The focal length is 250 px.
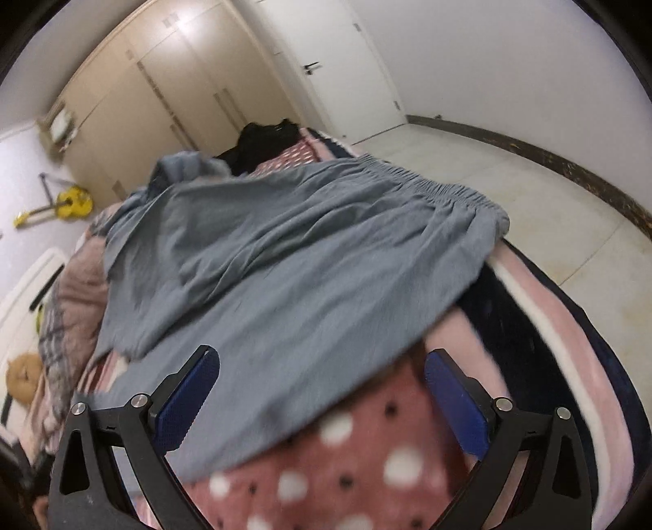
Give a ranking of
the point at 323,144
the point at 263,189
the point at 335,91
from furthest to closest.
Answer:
1. the point at 335,91
2. the point at 323,144
3. the point at 263,189

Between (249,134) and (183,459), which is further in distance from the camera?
(249,134)

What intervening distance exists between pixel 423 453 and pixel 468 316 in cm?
8.7

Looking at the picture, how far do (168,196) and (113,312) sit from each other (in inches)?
9.70

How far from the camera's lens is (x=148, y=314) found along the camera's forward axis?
30.8 cm

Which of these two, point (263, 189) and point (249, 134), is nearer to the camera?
point (263, 189)

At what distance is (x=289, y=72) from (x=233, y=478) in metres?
2.746

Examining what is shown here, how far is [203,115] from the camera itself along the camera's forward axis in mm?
1527

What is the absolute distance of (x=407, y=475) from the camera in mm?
103

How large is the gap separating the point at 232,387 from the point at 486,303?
7.65 inches

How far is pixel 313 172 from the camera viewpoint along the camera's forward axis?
14.59 inches

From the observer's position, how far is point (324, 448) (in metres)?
0.136

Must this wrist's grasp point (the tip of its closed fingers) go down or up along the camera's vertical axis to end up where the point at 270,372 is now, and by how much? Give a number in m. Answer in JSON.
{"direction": "down", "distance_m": 0.032}

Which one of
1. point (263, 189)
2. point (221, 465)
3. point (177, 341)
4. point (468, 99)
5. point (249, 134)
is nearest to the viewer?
point (221, 465)

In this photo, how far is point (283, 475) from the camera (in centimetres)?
12.9

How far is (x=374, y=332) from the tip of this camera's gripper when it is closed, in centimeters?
4.3

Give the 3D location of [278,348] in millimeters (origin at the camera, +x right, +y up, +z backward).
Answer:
(-31, -54, -184)

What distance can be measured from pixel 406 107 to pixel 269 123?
4.835 feet

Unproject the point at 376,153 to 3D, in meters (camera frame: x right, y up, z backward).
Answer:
(0.482, 1.060, -1.906)

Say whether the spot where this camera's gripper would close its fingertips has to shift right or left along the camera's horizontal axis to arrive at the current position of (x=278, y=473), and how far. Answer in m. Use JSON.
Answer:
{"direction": "left", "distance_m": 0.029}

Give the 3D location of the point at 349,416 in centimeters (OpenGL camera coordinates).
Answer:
(1.9, -9.0, -14.6)

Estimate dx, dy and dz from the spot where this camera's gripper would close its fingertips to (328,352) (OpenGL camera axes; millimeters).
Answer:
(5, -13, -31)

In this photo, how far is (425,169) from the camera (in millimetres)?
1339

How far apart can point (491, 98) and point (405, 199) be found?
1.576 meters

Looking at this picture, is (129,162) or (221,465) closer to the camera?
(221,465)

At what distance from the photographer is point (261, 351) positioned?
0.626 ft

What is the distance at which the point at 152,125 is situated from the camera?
1442 millimetres
